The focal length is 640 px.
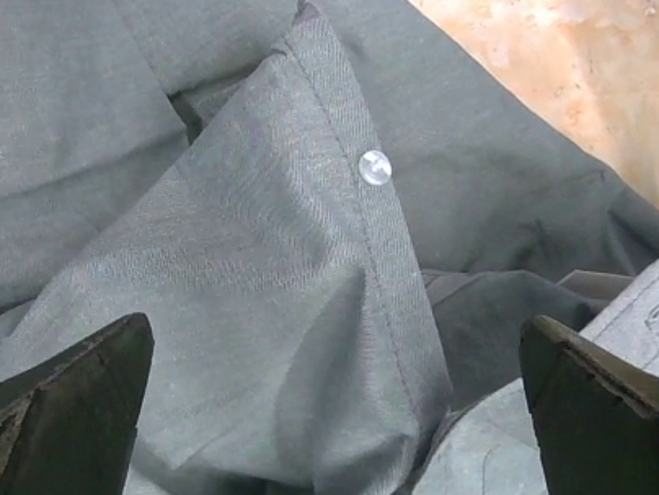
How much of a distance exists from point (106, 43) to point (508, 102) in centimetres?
19.1

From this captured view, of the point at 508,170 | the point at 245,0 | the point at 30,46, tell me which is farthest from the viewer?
the point at 508,170

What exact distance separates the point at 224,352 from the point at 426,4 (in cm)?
23.9

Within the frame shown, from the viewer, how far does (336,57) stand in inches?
7.83

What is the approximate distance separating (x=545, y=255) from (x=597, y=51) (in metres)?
0.133

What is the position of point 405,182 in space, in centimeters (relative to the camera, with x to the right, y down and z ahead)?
(3.6, -3.1, 30.6)

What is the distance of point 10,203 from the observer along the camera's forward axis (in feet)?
0.694

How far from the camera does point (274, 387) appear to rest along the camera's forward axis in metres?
0.213

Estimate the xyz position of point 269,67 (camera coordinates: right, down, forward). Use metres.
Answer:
(-0.018, -0.055, 0.196)

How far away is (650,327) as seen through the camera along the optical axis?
0.643 feet

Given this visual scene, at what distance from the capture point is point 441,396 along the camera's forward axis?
0.631 ft

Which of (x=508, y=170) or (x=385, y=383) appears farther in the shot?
(x=508, y=170)

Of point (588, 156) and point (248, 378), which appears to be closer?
point (248, 378)

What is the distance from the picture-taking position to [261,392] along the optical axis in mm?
215

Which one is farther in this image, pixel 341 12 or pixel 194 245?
pixel 341 12

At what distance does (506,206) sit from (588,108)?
92 millimetres

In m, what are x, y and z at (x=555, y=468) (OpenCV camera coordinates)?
(0.045, 0.044, 0.125)

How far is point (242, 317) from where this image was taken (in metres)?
0.199

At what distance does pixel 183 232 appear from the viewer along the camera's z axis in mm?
194

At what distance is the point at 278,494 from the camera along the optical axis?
244mm

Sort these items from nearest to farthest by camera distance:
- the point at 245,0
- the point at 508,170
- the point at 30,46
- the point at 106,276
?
the point at 106,276, the point at 30,46, the point at 245,0, the point at 508,170

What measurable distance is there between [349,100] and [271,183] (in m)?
0.036
